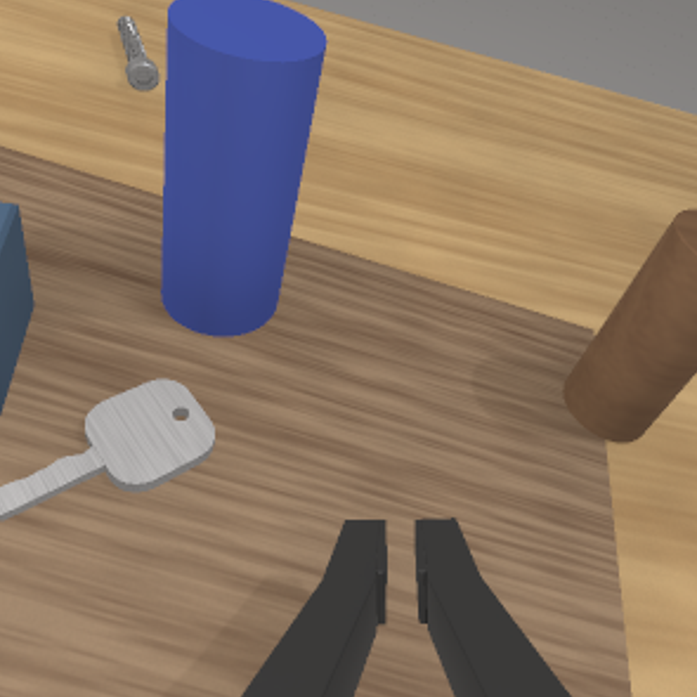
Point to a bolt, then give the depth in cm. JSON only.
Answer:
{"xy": [138, 64], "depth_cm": 25.6}

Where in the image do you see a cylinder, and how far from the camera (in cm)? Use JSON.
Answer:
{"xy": [669, 322], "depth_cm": 15.7}

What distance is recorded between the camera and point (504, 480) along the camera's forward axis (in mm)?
174

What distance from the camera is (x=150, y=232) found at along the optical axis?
209 millimetres

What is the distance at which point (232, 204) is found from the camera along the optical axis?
0.153 m

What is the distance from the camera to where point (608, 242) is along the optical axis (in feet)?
0.865

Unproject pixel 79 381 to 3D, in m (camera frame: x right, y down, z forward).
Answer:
(-0.066, 0.008, 0.168)

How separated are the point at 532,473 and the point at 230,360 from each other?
8.8cm

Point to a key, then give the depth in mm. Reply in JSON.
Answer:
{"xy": [121, 447], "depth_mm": 155}

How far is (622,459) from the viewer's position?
0.187 m

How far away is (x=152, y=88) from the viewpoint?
26.6cm

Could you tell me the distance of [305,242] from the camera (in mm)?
222

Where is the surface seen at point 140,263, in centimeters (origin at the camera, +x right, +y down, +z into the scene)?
(-6.2, -2.6, 20.0)

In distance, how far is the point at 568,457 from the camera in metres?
0.183
